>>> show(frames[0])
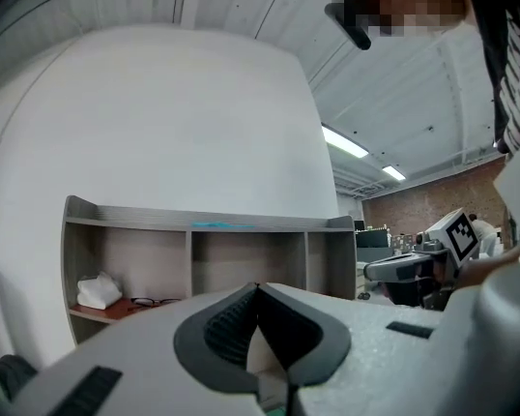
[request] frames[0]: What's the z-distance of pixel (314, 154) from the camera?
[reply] roughly 0.698 metres
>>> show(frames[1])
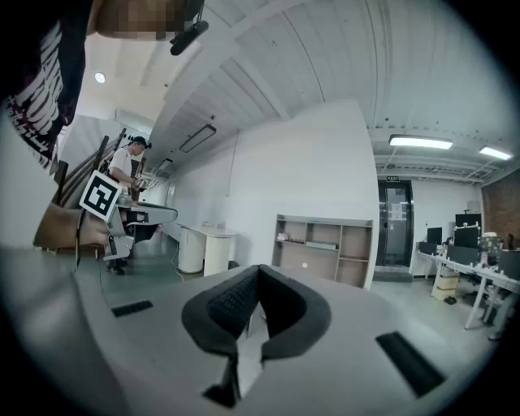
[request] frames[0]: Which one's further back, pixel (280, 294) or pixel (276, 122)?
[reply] pixel (276, 122)
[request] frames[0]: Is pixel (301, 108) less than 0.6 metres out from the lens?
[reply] no
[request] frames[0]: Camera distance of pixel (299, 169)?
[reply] roughly 0.628 metres
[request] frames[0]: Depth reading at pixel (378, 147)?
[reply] roughly 2.452 metres
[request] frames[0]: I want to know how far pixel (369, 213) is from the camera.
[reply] roughly 4.875 metres
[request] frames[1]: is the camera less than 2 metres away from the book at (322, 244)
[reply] yes
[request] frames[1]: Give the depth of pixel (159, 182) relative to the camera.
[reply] roughly 4.765 metres
